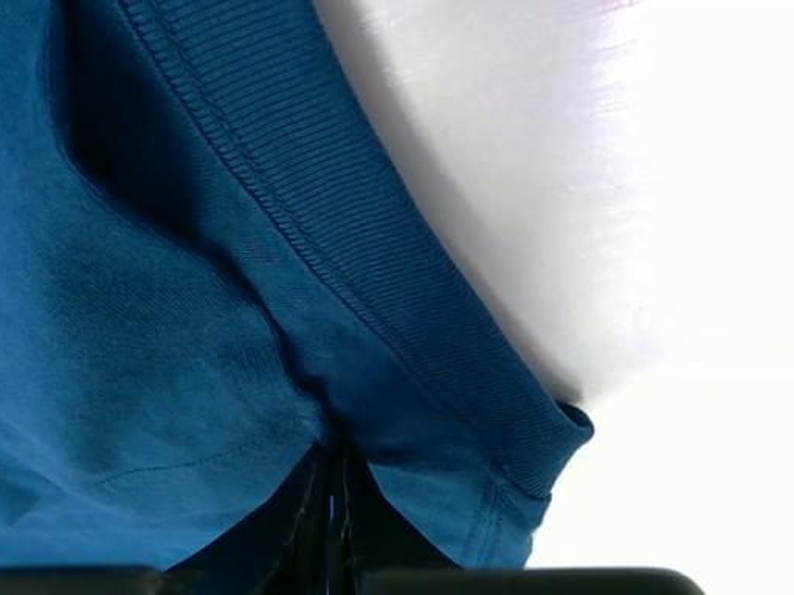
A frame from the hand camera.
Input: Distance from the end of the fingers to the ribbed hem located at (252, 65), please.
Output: Distance from the fingertips to the ribbed hem located at (252, 65): 94 mm.
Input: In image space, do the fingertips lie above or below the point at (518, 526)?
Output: The fingertips appear above the point at (518, 526) in the photo.
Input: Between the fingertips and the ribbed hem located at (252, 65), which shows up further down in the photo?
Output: The fingertips are further down in the photo.
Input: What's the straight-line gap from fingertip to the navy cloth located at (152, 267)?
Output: The distance separating the navy cloth located at (152, 267) from the fingertips is 68 mm.
